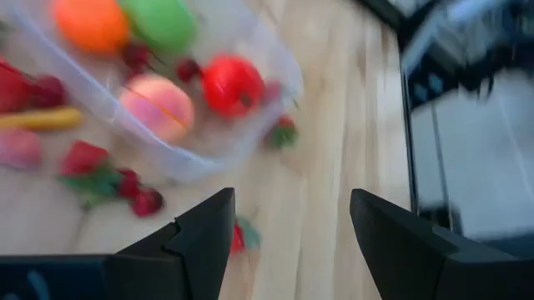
> How far ahead of the fingertips, along the approach axis, is the cherry @ (47,88) in inches?
3.8
> How far are the gripper fingertips from the red fruit @ (86,157) in inches?
6.0
> I want to know the distance between the gripper fingertips and the red tomato @ (234,87). Report lengths in inches.
6.4
> left or right for the cherry @ (47,88)
left
